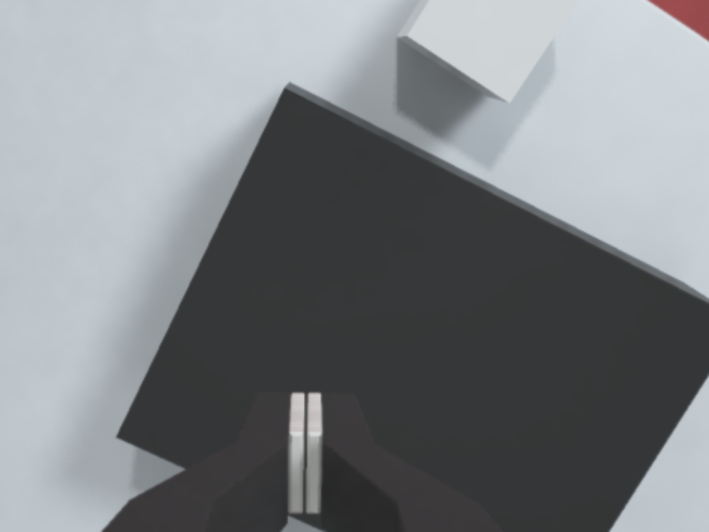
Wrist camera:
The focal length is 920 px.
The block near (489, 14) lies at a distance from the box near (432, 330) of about 4.7in.
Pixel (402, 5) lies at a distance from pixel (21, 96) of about 6.5in.
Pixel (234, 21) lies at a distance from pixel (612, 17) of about 6.2in.
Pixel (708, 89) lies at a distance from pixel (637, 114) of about 1.2in.
